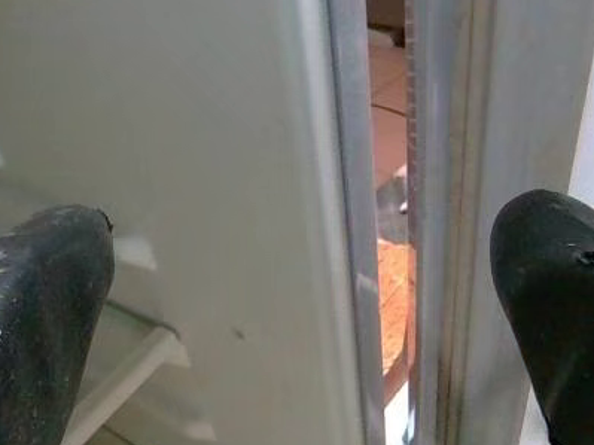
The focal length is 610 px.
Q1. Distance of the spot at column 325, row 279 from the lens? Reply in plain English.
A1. Seen from the camera, the spot at column 325, row 279 lies at a depth of 7.8 inches.

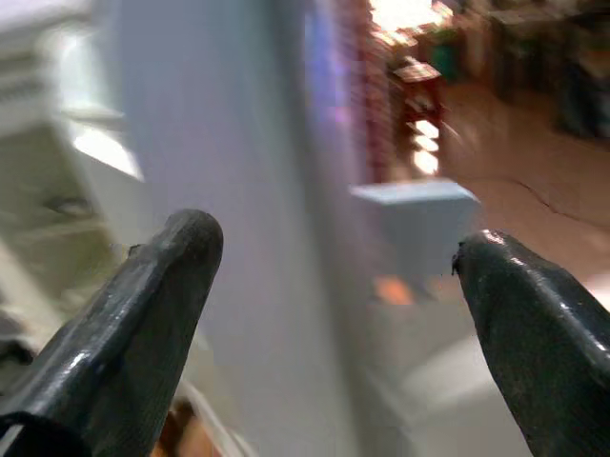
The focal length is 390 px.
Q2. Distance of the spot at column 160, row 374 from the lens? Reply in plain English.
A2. Seen from the camera, the spot at column 160, row 374 lies at a depth of 2.8 inches.

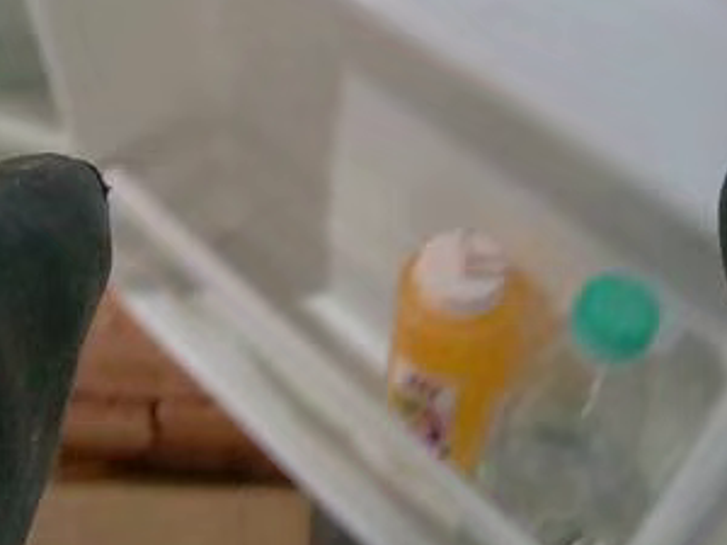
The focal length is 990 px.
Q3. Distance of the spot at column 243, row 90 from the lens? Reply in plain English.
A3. Seen from the camera, the spot at column 243, row 90 lies at a depth of 19.2 inches.

